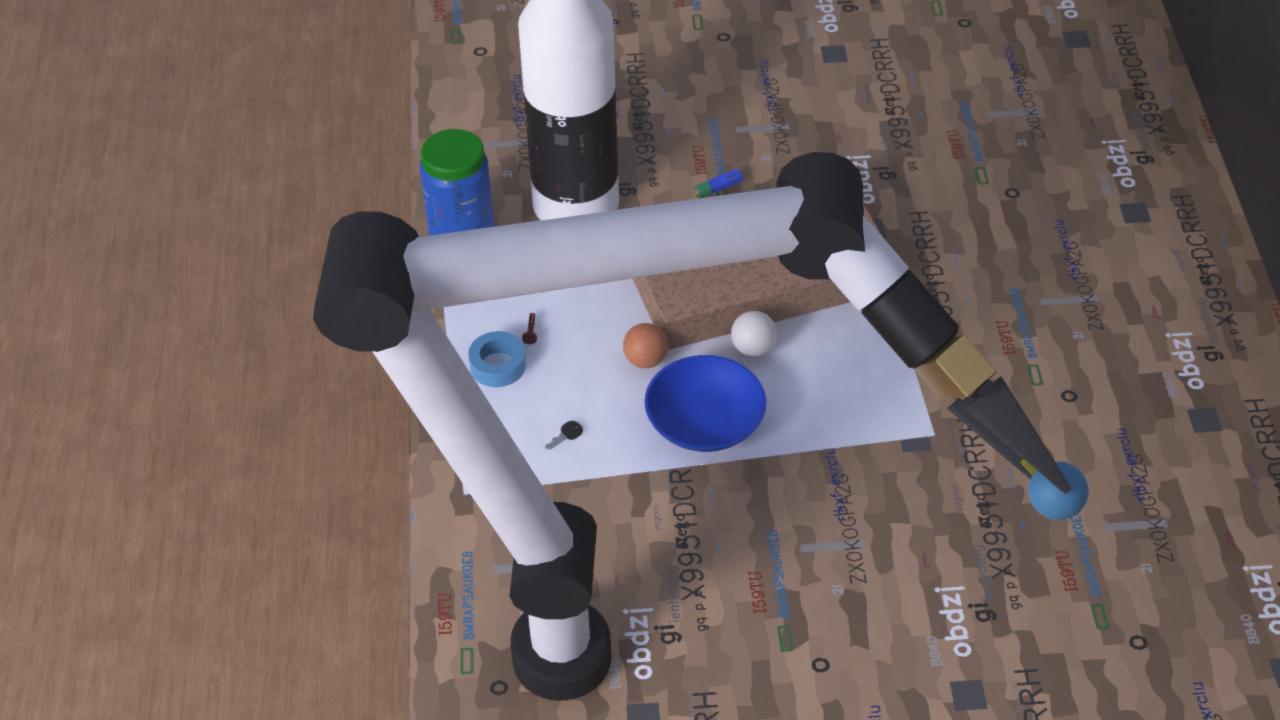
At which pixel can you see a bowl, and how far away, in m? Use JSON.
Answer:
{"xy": [705, 403], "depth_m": 1.791}

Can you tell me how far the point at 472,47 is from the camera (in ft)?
6.982

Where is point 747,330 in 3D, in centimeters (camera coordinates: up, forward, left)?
(2.7, 180.2, -10.0)

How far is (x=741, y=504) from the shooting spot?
1.721 meters

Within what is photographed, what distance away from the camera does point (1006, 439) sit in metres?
1.376

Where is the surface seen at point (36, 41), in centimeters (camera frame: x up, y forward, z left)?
(57.6, 350.1, 109.1)

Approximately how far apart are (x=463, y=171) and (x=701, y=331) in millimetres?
269

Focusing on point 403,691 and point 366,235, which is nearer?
point 366,235

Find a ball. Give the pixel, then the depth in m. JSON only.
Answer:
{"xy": [1055, 498], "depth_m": 1.388}

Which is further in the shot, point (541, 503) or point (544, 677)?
point (544, 677)

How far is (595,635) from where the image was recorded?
159.4 centimetres

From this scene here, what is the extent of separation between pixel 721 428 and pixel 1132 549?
0.378 m

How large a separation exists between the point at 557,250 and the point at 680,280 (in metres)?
0.550

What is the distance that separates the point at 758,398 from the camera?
5.812ft

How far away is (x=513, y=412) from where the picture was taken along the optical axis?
1792 millimetres

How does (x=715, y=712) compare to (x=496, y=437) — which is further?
(x=715, y=712)

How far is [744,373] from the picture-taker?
1787 millimetres

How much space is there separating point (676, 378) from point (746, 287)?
115 millimetres

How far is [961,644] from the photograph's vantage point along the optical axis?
162.4 centimetres
